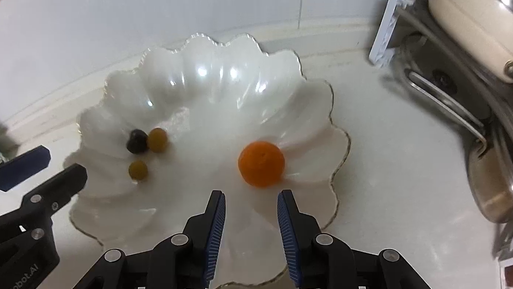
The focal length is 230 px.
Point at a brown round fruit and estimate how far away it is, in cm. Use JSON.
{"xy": [156, 140], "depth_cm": 24.6}
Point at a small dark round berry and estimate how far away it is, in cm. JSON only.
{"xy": [136, 144], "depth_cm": 24.1}
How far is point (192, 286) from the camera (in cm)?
6.6
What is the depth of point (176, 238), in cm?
7.6
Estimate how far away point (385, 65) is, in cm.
33.6
